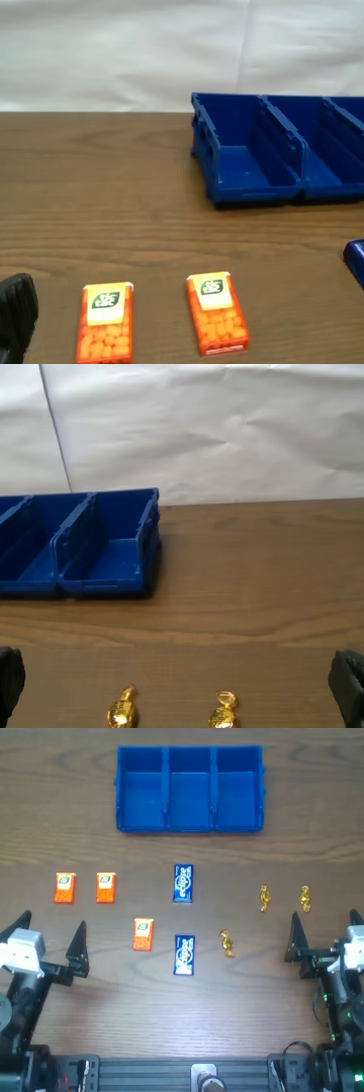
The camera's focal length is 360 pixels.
<question>need to line up on the orange boxes @ (109, 323), how much each way</question>
<answer>Left by 7.3 cm and down by 14.0 cm.</answer>
<question>Approach-axis distance from fingertips to the orange boxes @ (109, 323), please.</question>
<answer>Around 10.3 cm.</answer>
